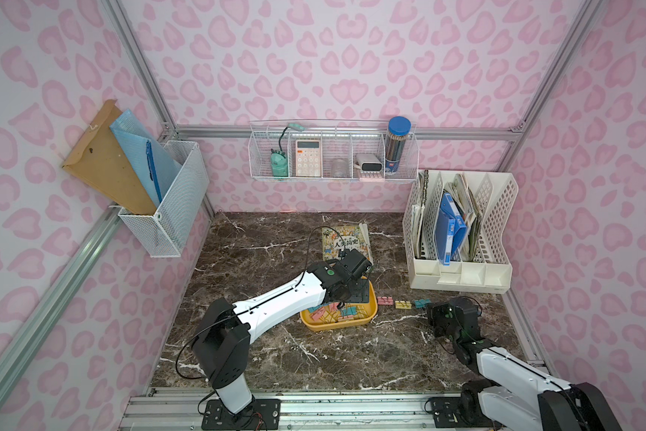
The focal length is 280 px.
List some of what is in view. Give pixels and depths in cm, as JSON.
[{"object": "blue file folder", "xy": [450, 230], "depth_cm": 88.3}, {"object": "papers in file organizer", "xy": [458, 190], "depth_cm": 96.8}, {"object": "white plastic file organizer", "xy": [455, 223], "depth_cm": 87.2}]
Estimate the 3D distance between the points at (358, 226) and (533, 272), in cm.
63.7
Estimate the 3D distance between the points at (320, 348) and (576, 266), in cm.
77.6
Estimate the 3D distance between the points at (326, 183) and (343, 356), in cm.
66.4
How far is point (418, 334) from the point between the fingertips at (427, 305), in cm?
9.8
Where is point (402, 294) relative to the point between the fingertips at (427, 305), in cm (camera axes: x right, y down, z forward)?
-6.3, -2.1, 7.5
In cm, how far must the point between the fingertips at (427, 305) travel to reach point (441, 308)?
10.6
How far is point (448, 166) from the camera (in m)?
1.103
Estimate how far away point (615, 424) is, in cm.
41.7
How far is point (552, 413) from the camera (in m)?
0.422
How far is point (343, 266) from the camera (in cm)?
65.0
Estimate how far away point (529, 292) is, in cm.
97.5
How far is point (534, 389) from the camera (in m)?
0.474
